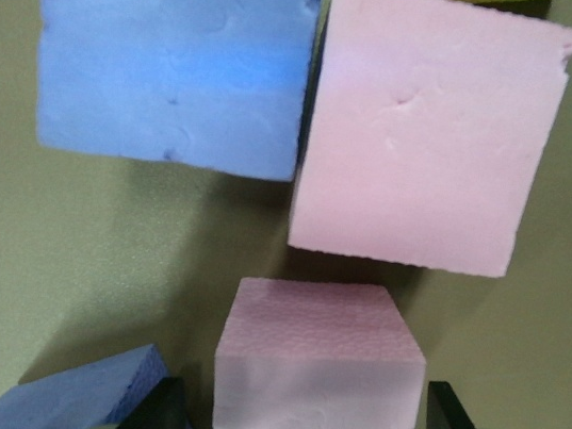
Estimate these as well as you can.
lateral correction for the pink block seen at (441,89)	right
